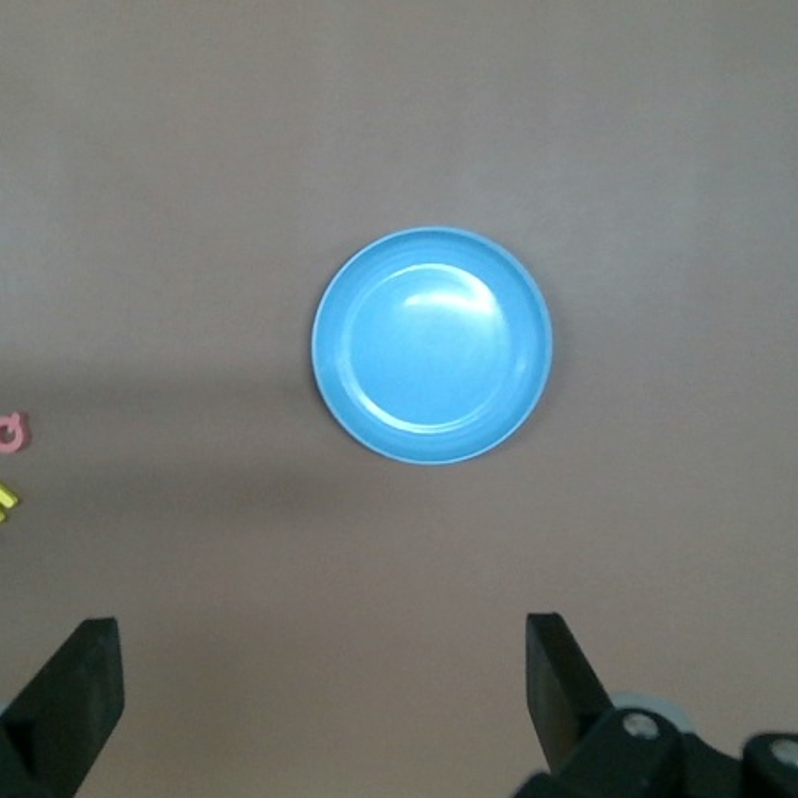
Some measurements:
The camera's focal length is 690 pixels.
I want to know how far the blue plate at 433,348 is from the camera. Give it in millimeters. Approximately 592 millimeters.
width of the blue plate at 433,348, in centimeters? Approximately 20.1 centimeters.
